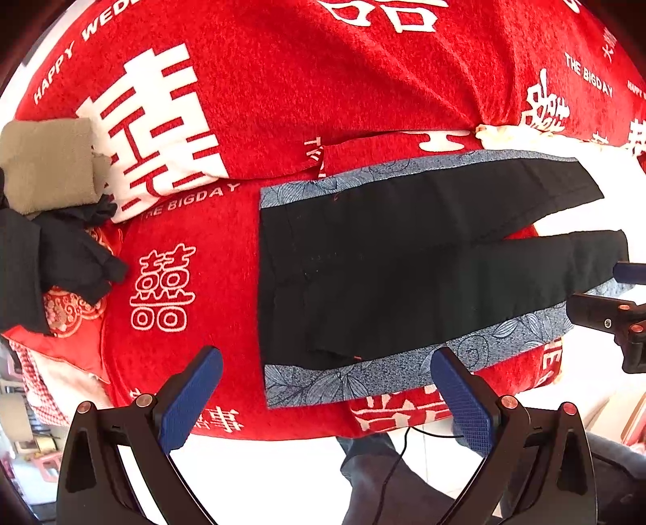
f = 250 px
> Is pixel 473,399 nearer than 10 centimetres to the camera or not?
Yes.
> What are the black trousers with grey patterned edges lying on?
A red blanket with white lettering
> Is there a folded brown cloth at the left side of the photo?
Yes, there is a folded brown cloth at the left side.
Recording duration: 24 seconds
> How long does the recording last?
The recording lasts 24 seconds.
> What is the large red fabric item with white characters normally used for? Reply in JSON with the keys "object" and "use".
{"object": "blanket", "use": "covering a bed or keeping a person warm"}
